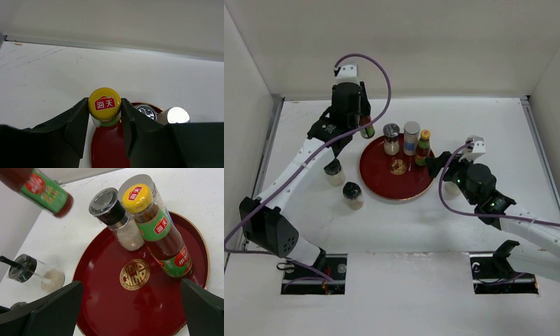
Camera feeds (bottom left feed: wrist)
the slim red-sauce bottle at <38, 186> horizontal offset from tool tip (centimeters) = 15.0 left
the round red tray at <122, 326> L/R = left
